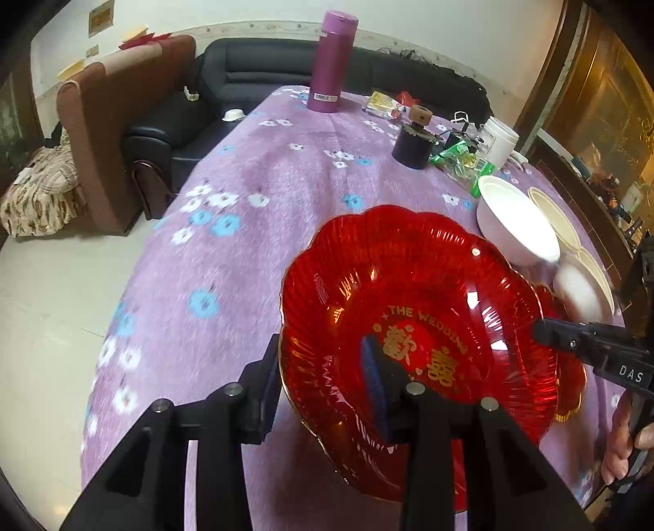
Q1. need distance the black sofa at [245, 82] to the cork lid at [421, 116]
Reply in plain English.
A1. The Euclidean distance from the black sofa at [245, 82] to the cork lid at [421, 116] measures 49.4 inches.

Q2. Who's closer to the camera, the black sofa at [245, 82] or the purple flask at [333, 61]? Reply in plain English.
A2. For the black sofa at [245, 82] versus the purple flask at [333, 61], closer to the camera is the purple flask.

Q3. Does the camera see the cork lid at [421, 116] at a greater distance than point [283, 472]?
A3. Yes

